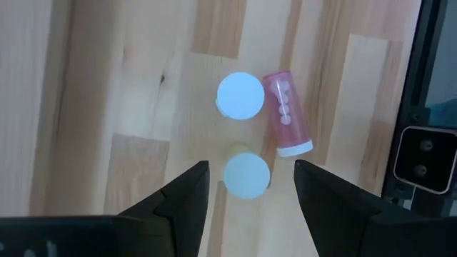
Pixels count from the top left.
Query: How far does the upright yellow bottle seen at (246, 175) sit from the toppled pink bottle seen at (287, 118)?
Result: About 7.2 centimetres apart.
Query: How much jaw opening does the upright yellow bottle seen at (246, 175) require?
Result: About 2.6 centimetres across.
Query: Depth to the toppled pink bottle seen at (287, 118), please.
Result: 18.0 centimetres from the camera.
